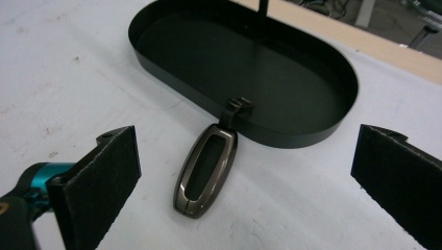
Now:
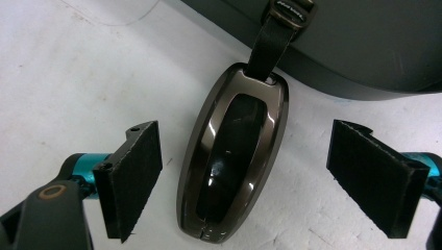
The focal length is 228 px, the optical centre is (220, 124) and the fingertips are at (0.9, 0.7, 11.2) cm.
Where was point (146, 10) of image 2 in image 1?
[175, 104]
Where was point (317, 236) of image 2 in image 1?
[258, 225]
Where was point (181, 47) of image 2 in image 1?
[189, 120]
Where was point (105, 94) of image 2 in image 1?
[146, 138]
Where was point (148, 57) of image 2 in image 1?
[171, 123]
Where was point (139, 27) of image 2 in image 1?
[170, 111]
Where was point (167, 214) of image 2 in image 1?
[166, 205]
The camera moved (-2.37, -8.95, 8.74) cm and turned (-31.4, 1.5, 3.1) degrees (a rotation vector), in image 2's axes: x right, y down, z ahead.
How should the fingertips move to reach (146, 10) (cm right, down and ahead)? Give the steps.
Same point in image 1: (175, 104)
Lens distortion: small
Without the rotation = (175, 104) rotated by (31.4, -1.5, -3.1) degrees = (152, -41)
Parallax in y = -41 - 10 = -51 px
Pixels from centre = -41 - 124 = -165 px
Depth = (focal length · move down - pixels from centre · move ahead) / parallax = (228 · (-8.95) - (-165) · 8.74) / (-51) = (-2040.6 - (-1442.1)) / (-51) = -598.5 / (-51) = 11.7 cm
Right of the camera = (x - centre x) · depth / focal length = (146 - 220) · 11.7 / 228 = -3.8 cm
Down from the camera = (y - centre y) · depth / focal length = (10 - 124) · 11.7 / 228 = -5.8 cm
Offset = (right, down, depth) - fingertips = (-3.8, -5.8, 11.7) - (0.9, 0.7, 11.2) = (-4.7, -6.5, 0.5) cm
Is that point where the fingertips would close? no
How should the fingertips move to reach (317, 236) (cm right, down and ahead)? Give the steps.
Same point in image 1: (258, 225)
Lens distortion: small
Without the rotation = (258, 225) rotated by (31.4, -1.5, -3.1) degrees = (251, 92)
Parallax in y = 92 - 236 = -144 px
Pixels from centre = 92 - 124 = -32 px
Depth = (focal length · move down - pixels from centre · move ahead) / parallax = (228 · (-8.95) - (-32) · 8.74) / (-144) = (-2040.6 - (-279.68)) / (-144) = -1760.92 / (-144) = 12.2 cm
Right of the camera = (x - centre x) · depth / focal length = (317 - 220) · 12.2 / 228 = 5.2 cm
Down from the camera = (y - centre y) · depth / focal length = (236 - 124) · 12.2 / 228 = 6.0 cm
Offset = (right, down, depth) - fingertips = (5.2, 6.0, 12.2) - (0.9, 0.7, 11.2) = (4.3, 5.3, 1.0) cm
Is that point where the fingertips would close? no
